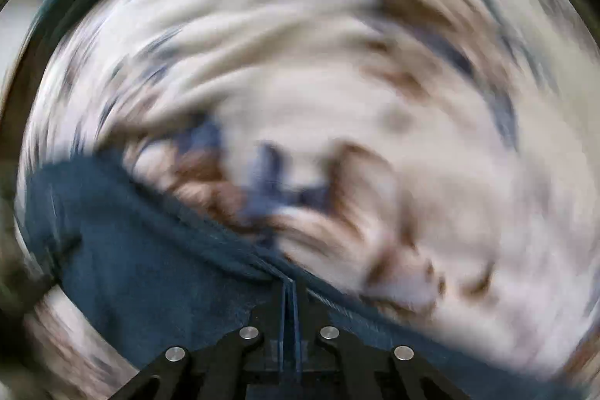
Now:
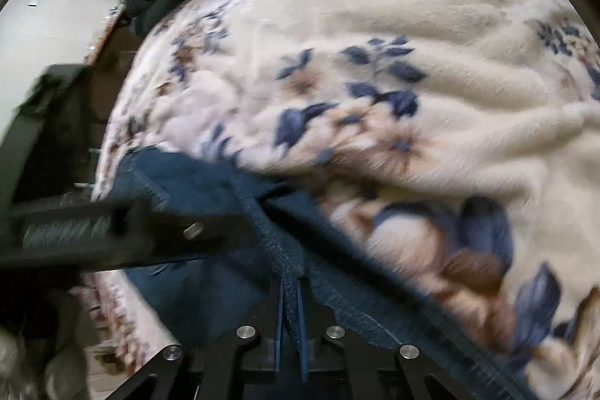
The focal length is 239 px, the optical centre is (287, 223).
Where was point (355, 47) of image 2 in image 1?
[149, 44]
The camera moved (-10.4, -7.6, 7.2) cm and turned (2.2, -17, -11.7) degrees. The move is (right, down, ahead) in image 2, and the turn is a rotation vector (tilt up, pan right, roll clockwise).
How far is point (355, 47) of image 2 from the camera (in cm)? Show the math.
Same point in image 1: (149, 44)
Lens distortion: too large to triangulate
Estimated depth: about 14.3 cm
